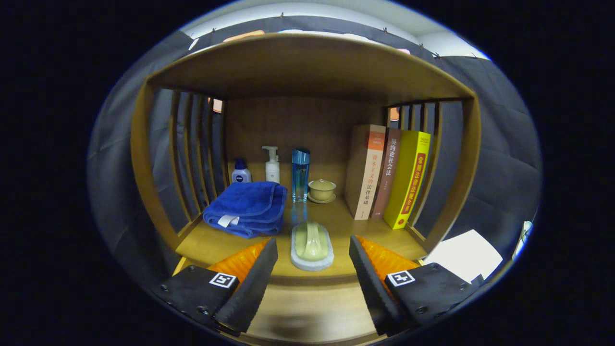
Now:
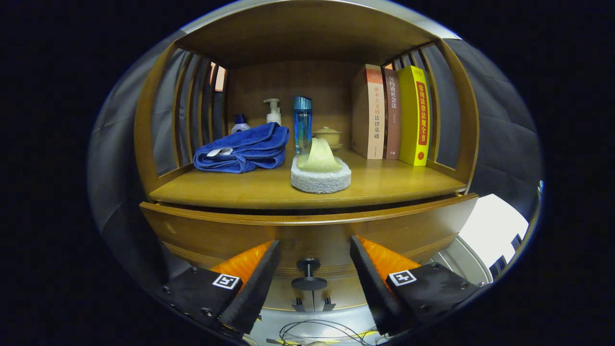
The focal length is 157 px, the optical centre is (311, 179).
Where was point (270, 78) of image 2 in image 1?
[269, 119]
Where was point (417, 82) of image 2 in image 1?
[418, 154]
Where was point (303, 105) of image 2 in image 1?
[302, 160]
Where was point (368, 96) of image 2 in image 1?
[365, 164]
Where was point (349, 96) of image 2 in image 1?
[347, 145]
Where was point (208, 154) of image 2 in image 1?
[219, 221]
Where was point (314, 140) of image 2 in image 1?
[309, 232]
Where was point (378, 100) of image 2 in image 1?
[374, 169]
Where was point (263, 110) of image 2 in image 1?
[262, 154]
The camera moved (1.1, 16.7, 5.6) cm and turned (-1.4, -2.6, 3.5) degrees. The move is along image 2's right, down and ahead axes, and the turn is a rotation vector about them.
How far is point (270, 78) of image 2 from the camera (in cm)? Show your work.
Same point in image 1: (269, 119)
Lens distortion: too large to triangulate
Depth: about 42.0 cm
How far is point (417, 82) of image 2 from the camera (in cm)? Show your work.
Same point in image 1: (418, 154)
Lens distortion: too large to triangulate
Depth: about 22.7 cm
